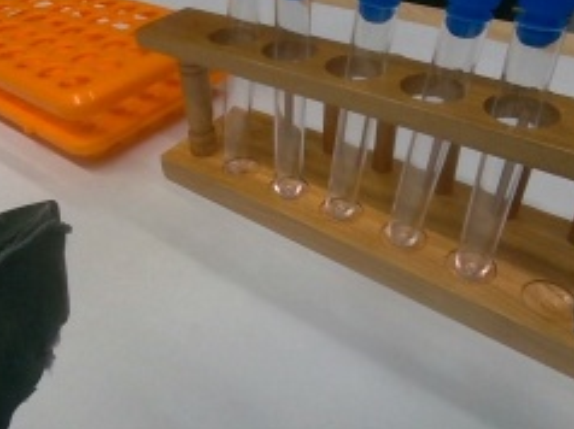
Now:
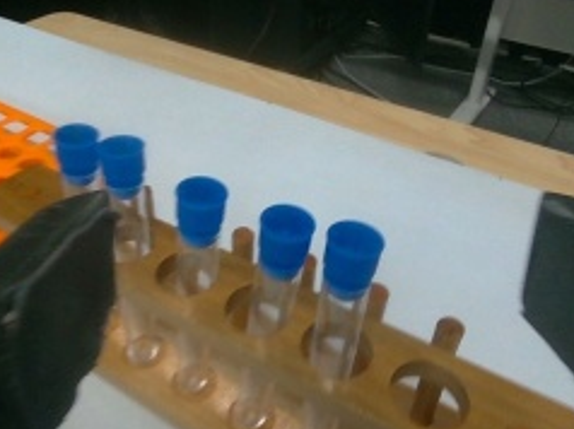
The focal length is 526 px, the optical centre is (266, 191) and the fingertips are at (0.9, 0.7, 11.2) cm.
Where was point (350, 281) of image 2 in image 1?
[549, 15]
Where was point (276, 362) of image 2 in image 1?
[461, 117]
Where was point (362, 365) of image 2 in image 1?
[551, 119]
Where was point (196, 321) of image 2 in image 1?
[372, 93]
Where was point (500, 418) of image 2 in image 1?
out of view
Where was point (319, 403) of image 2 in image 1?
[510, 153]
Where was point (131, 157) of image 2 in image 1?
out of view
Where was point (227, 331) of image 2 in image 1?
[406, 99]
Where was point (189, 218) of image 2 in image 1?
out of view
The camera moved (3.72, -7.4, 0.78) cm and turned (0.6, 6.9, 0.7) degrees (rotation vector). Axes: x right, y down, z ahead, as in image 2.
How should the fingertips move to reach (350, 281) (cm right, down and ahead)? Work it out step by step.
Same point in image 1: (549, 15)
Lens distortion: small
Without the rotation = (549, 15) rotated by (-0.6, -6.9, -0.7) degrees = (469, 28)
Parallax in y = 28 − 281 = -253 px
Pixels from centre = 28 − 191 = -163 px
Depth = (focal length × move down − pixels from centre × move ahead) ÷ parallax = (526 × (-7.4) − (-163) × 0.78) ÷ (-253) = (-3892.4 − (-127.14)) ÷ (-253) = -3765.26 ÷ (-253) = 14.9 cm
Right of the camera = (x − centre x) × depth ÷ focal length = (350 − 266) × 14.9 ÷ 526 = 2.4 cm
Down from the camera = (y − centre y) × depth ÷ focal length = (281 − 191) × 14.9 ÷ 526 = 2.5 cm
From the fingertips = (right, down, depth) − fingertips = (2.4, 2.5, 14.9) − (0.9, 0.7, 11.2) = (1.5, 1.8, 3.7) cm
Would the fingertips close on that exact spot? no
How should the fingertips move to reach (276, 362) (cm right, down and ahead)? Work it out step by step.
Same point in image 1: (461, 117)
Lens distortion: small
Without the rotation = (461, 117) rotated by (-0.6, -6.9, -0.7) degrees = (391, 123)
Parallax in y = 123 − 362 = -239 px
Pixels from centre = 123 − 191 = -68 px
Depth = (focal length × move down − pixels from centre × move ahead) ÷ parallax = (526 × (-7.4) − (-68) × 0.78) ÷ (-239) = (-3892.4 − (-53.04)) ÷ (-239) = -3839.36 ÷ (-239) = 16.1 cm
Right of the camera = (x − centre x) × depth ÷ focal length = (276 − 266) × 16.1 ÷ 526 = 0.3 cm
Down from the camera = (y − centre y) × depth ÷ focal length = (362 − 191) × 16.1 ÷ 526 = 5.2 cm
From the fingertips = (right, down, depth) − fingertips = (0.3, 5.2, 16.1) − (0.9, 0.7, 11.2) = (-0.6, 4.5, 4.9) cm
Would the fingertips close on that exact spot? no
